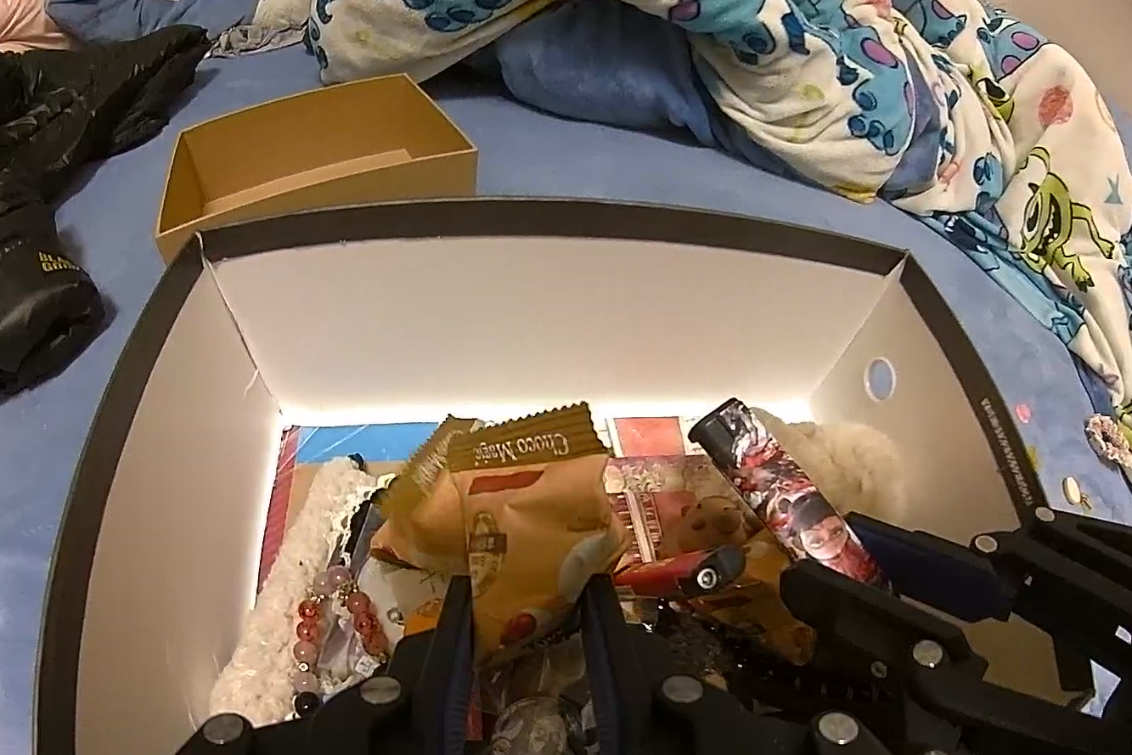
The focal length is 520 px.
To hold on to the small tan box at (372, 138) for as long as possible while panning, which way should the camera go, left or right? Answer: Left.
Relative to the small tan box at (372, 138), is the camera's pointing error a leftward one? Answer: No.
